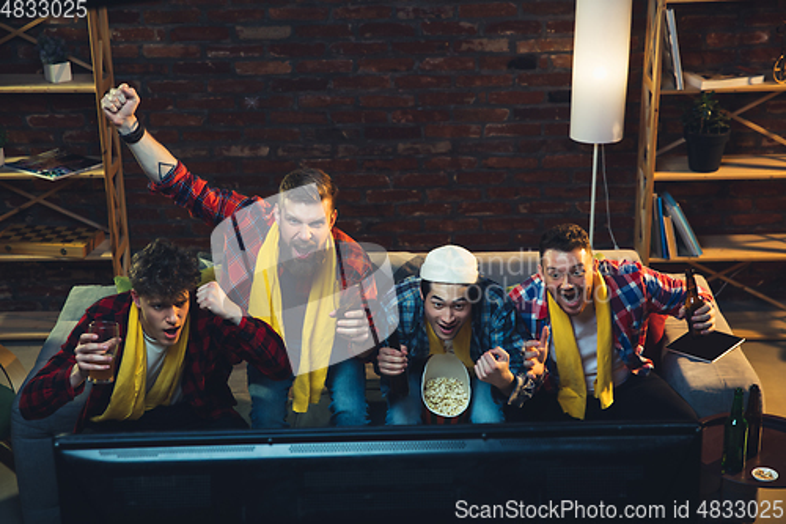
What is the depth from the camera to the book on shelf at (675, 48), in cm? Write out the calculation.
Edges: (668, 8), (678, 90)
Actual span parallel to the image plane ≈ 34.8 cm
Span in pixels = √((678 − 668)² + (90 − 8)²) = 83 px
Focal length ≈ 770 px
Depth = focal length × actual span / span in pixels = 770 × 34.8 / 83 = 322.8 cm
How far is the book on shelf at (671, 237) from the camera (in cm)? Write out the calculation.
Edges: (666, 216), (673, 259)
Actual span parallel to the image plane ≈ 19.5 cm
Span in pixels = √((673 − 666)² + (259 − 216)²) = 44 px
Depth = focal length × actual span / span in pixels = 770 × 19.5 / 44 = 341.2 cm
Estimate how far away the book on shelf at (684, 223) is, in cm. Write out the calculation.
Edges: (663, 192), (698, 256)
Actual span parallel to the image plane ≈ 32.6 cm
Span in pixels = √((698 − 663)² + (256 − 192)²) = 73 px
Depth = focal length × actual span / span in pixels = 770 × 32.6 / 73 = 343.9 cm
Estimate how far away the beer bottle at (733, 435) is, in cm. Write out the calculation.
Edges: (738, 387), (732, 473)
Actual span parallel to the image plane ≈ 21.5 cm
Span in pixels = √((738 − 732)² + (473 − 387)²) = 86 px
Depth = focal length × actual span / span in pixels = 770 × 21.5 / 86 = 192.5 cm
